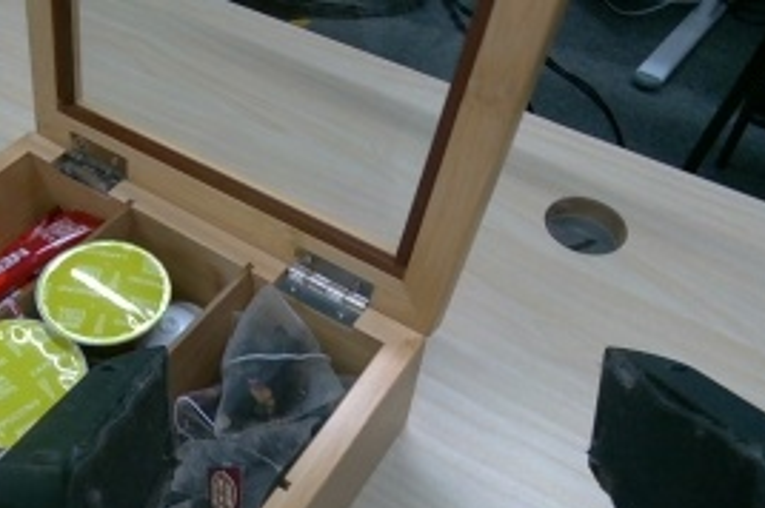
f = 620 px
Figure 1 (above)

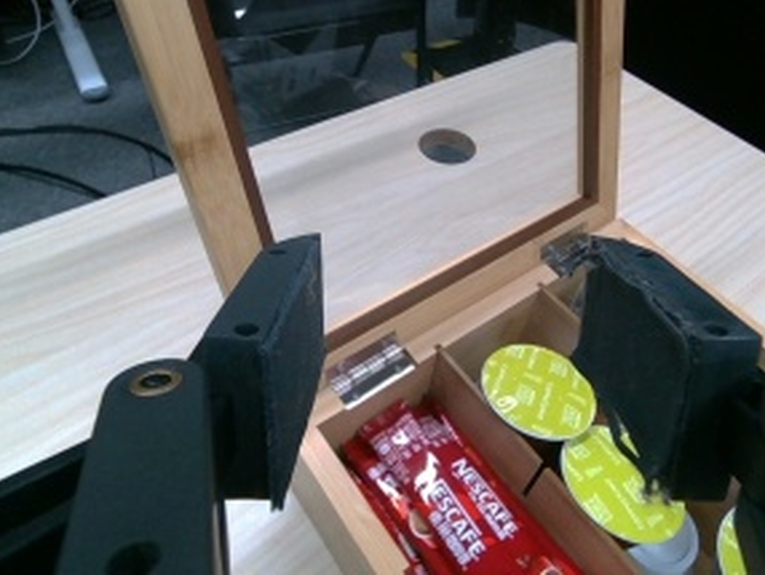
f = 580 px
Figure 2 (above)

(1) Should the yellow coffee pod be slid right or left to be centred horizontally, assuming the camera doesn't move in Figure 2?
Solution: left
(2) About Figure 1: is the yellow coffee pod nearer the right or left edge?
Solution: left
